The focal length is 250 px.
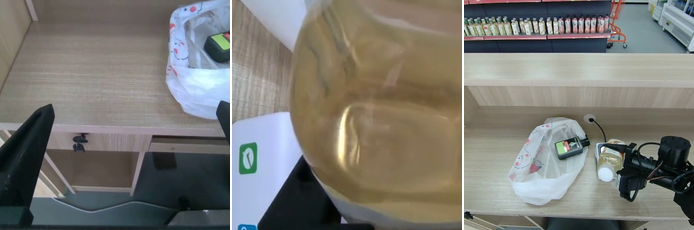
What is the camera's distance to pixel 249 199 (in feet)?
0.465

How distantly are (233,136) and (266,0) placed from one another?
87 millimetres

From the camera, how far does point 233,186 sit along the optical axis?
151mm

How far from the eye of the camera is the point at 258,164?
14.2cm

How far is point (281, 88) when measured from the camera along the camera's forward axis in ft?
0.660

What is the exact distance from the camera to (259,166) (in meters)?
0.141

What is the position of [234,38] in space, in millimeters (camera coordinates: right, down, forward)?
(-74, -51, 181)

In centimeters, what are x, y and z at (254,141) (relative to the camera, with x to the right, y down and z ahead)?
(-4.9, 1.5, 14.6)

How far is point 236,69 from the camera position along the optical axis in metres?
0.178

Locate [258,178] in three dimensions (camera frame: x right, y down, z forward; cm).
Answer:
(-4.6, 3.4, 14.0)

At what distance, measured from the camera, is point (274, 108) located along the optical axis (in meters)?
0.193

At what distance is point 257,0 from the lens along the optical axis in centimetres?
17.3

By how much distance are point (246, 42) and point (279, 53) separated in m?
0.025

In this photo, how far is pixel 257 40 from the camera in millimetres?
193
